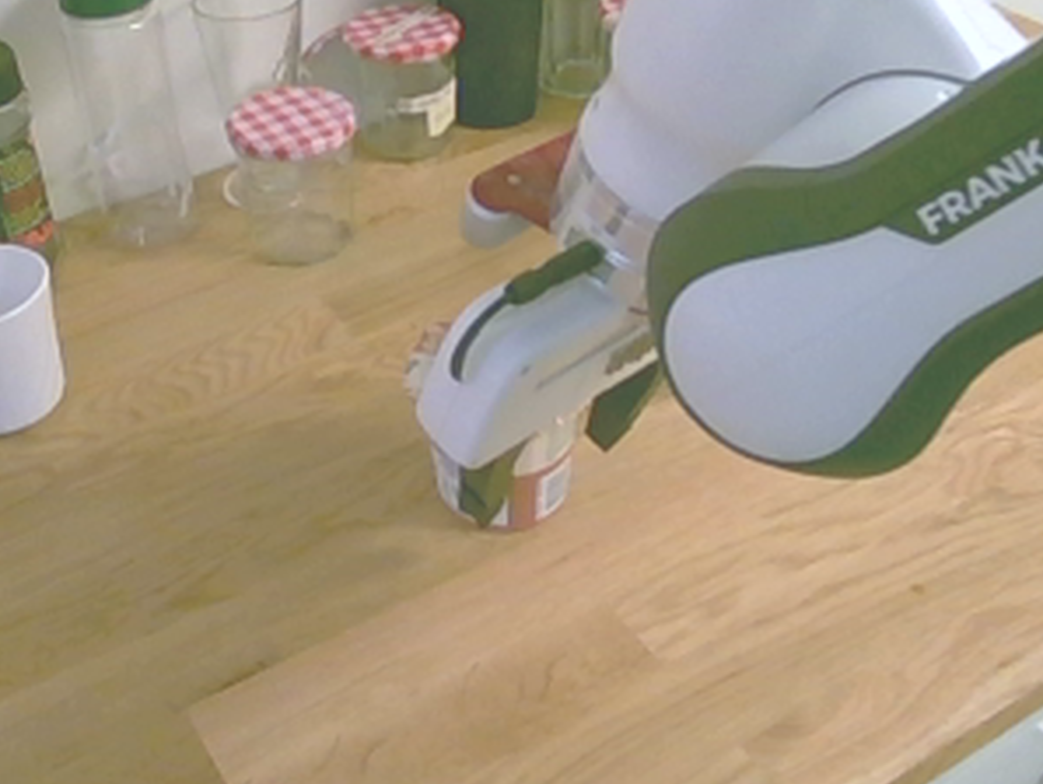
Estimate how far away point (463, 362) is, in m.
0.527
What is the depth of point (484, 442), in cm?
55.8
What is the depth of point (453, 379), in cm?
54.7
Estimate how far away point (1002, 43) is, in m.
0.438
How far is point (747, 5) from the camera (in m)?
0.439
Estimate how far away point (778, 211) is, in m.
0.381
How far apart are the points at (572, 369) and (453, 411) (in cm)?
5.4
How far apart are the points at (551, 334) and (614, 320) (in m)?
0.041
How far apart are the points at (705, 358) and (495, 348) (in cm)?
13.7
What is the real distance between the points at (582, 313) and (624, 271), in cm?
2.4
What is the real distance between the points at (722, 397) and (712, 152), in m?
0.112
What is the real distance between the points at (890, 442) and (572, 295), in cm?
17.8
